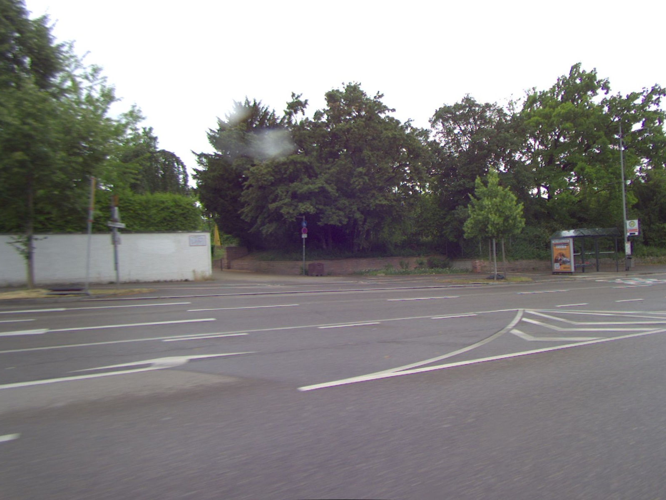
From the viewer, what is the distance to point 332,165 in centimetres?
2731

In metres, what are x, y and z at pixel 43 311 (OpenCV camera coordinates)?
(-6.42, 1.32, 9.29)

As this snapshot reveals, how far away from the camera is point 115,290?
13.4m

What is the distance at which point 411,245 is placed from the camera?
110 feet

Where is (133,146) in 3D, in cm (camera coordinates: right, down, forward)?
(-1101, -552, 2308)

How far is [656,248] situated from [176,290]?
4347cm

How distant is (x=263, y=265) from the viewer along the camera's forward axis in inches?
1199

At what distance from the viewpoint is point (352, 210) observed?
26.9m

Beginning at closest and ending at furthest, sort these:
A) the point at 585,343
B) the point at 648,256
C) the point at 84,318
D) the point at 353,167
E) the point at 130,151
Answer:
1. the point at 585,343
2. the point at 84,318
3. the point at 130,151
4. the point at 353,167
5. the point at 648,256

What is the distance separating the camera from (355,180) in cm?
2668

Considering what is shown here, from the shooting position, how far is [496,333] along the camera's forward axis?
7.32 meters

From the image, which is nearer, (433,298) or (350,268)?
(433,298)

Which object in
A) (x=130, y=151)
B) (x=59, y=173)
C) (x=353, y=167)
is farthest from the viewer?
(x=353, y=167)

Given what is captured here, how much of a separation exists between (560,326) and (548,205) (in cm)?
3135

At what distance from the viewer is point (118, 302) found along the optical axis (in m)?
10.7

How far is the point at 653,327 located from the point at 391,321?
199 inches

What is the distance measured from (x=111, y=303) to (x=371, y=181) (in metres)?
20.8

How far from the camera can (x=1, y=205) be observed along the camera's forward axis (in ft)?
43.1

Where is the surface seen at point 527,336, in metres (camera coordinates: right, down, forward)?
(3.41, 1.45, 7.06)

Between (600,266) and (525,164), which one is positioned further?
(525,164)

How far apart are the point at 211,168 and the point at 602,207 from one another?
105 feet

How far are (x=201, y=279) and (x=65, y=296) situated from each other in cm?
663

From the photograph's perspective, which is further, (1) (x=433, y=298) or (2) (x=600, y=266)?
(2) (x=600, y=266)
